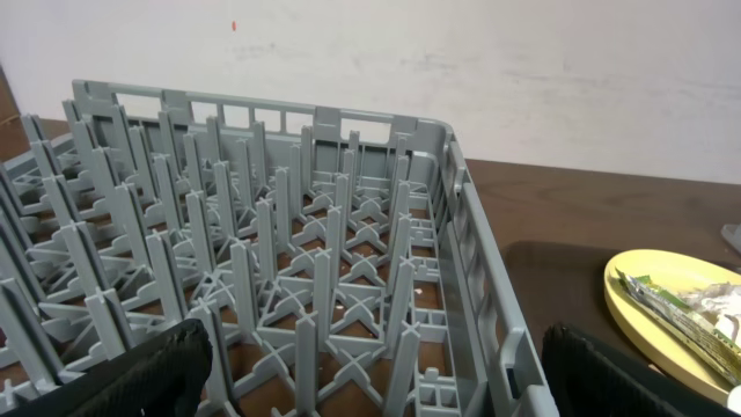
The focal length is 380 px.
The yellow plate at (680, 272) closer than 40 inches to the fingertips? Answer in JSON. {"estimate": true}
